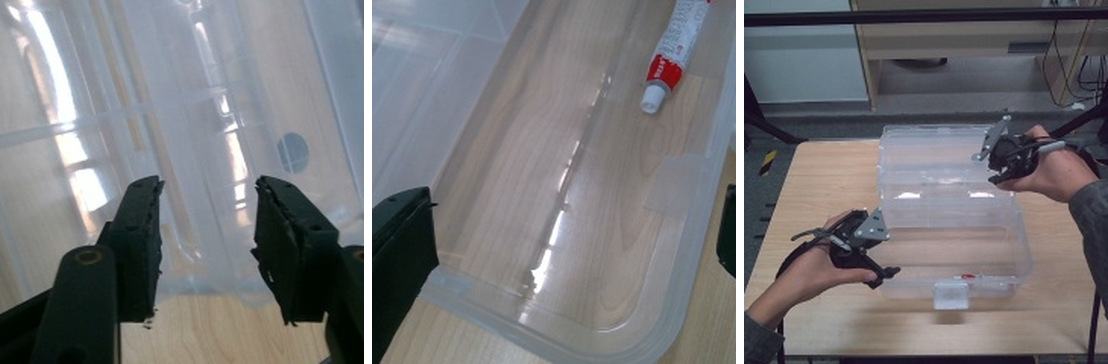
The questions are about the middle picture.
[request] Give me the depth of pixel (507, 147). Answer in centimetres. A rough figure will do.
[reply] 27cm
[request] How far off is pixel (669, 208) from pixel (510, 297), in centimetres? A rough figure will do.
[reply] 13cm
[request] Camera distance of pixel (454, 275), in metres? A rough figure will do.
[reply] 0.24m
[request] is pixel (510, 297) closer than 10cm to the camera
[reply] nope
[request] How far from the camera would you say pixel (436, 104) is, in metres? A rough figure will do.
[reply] 0.29m
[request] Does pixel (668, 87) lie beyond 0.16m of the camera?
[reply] yep
